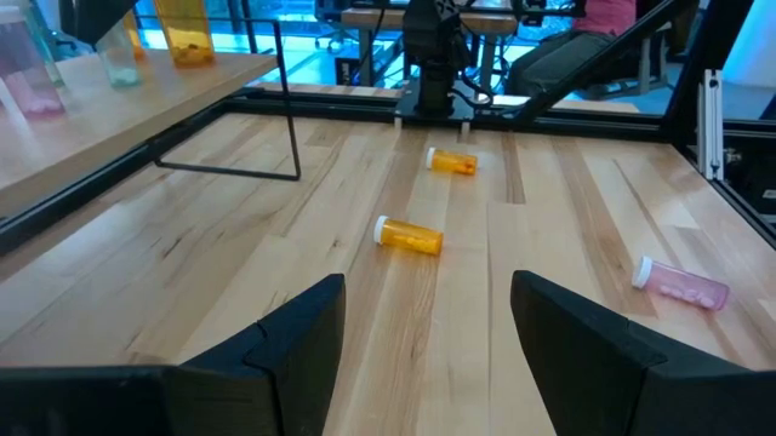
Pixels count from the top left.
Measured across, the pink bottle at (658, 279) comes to 0.9 in.
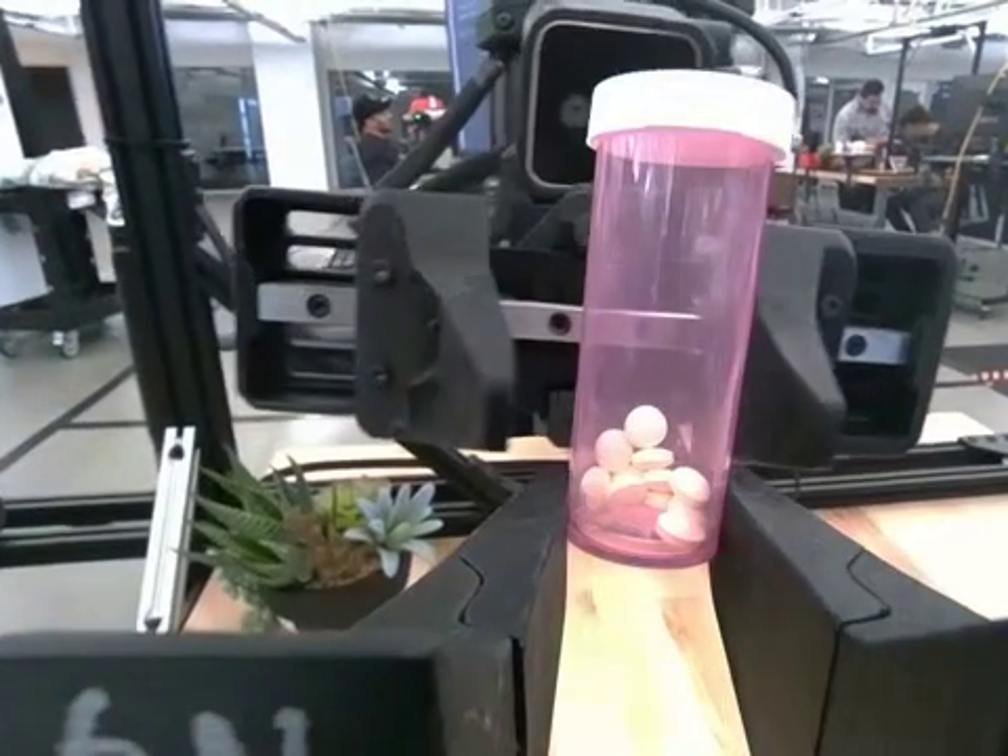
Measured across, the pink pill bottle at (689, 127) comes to 0.9 in.
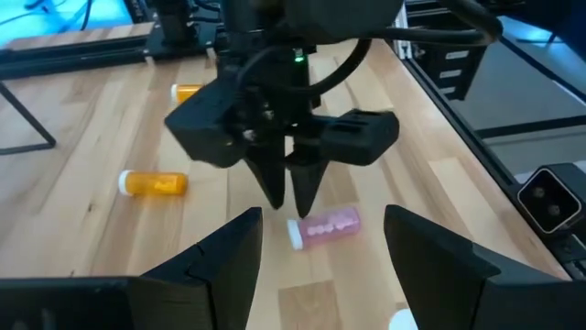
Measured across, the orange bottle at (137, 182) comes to 0.9 in.
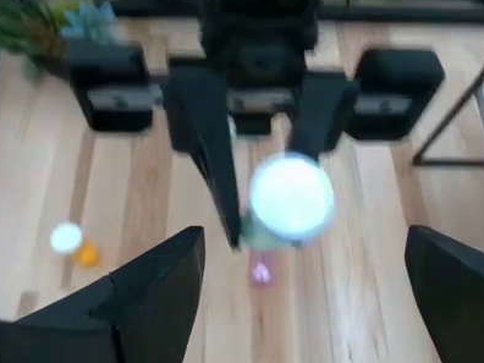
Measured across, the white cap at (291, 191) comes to 1.0 in.
